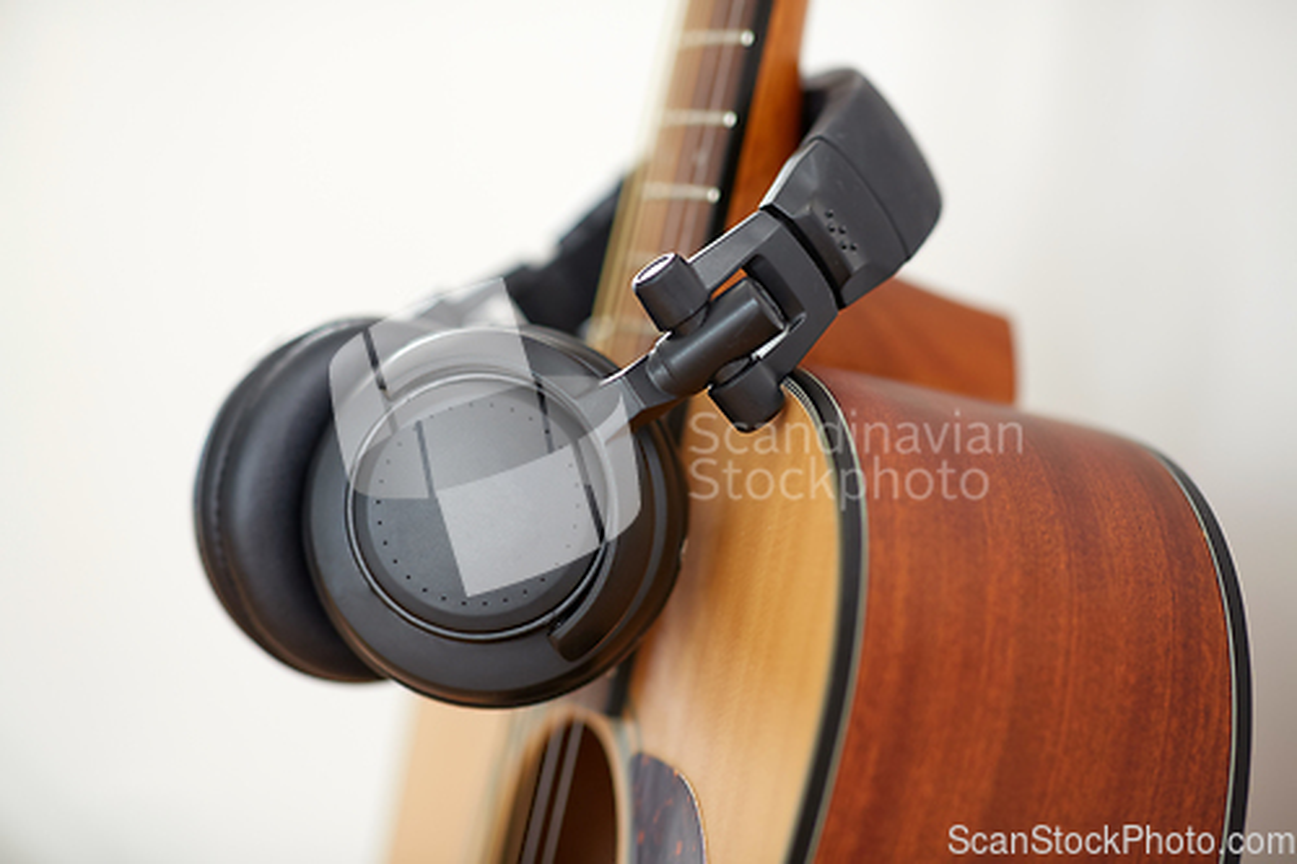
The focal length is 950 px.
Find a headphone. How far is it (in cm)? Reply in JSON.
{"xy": [533, 442], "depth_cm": 21.4}
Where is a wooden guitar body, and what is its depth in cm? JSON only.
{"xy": [901, 649], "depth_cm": 20.5}
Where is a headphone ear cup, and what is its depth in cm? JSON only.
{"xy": [273, 504], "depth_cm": 24.6}
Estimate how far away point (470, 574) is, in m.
0.212
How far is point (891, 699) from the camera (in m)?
0.204
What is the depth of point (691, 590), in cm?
26.1
